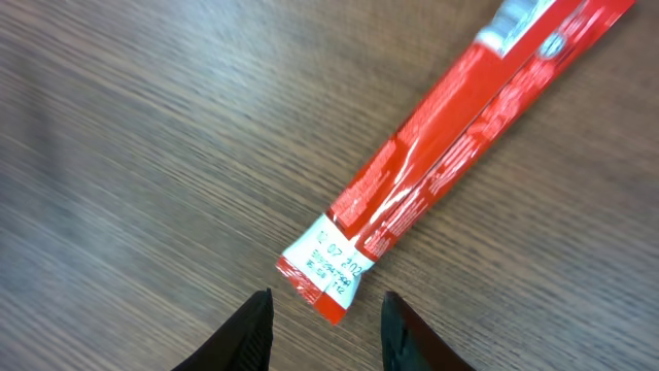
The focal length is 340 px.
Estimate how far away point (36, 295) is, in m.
0.172
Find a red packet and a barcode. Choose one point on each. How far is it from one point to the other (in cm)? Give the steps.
Red packet: at (541, 31), depth ≈ 10.9 cm
Barcode: at (513, 21), depth ≈ 11.2 cm
Gap in the image plane ≈ 0.9 cm
Depth gap = 11.2 - 10.9 = 0.3 cm
Total distance = √(gap in the image plane² + depth gap²) = √(0.9² + 0.3²) = 0.9 cm
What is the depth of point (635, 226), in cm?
11.8
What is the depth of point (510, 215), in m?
0.126
